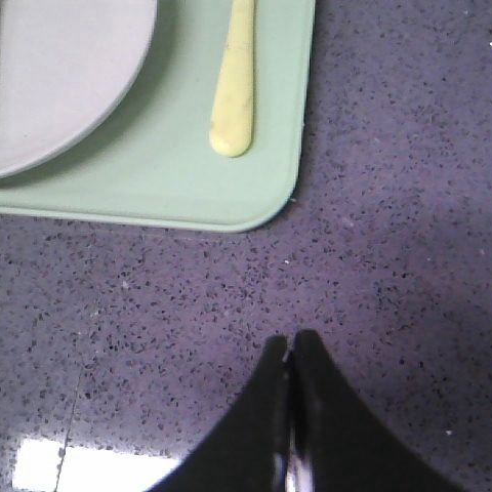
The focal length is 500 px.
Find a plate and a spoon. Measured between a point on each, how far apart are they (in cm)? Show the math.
Plate: at (69, 55), depth ~ 28.9 cm
Spoon: at (233, 113), depth ~ 27.2 cm
Gap across the image ~ 10.1 cm
Depth gap = 28.9 - 27.2 = 1.7 cm
Straight-line distance = sqrt(gap across the image**2 + depth gap**2) = sqrt(10.1**2 + 1.7**2) = 10.2 cm
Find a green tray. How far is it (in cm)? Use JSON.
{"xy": [148, 169], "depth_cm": 27.1}
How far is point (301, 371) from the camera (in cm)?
9.3
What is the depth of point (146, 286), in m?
0.26
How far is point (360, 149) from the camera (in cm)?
27.1
